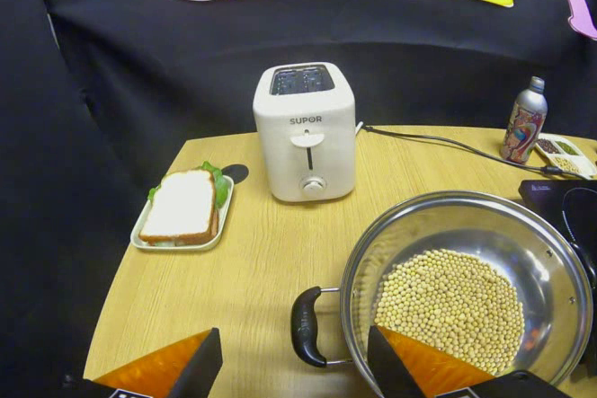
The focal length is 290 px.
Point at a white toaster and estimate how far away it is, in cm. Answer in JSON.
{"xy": [304, 96], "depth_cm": 28.3}
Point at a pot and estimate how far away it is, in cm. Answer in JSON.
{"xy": [467, 222], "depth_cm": 25.6}
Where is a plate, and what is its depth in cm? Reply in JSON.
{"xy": [140, 244], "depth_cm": 30.9}
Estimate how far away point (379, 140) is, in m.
0.471
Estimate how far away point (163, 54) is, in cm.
42.1
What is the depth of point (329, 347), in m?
0.227
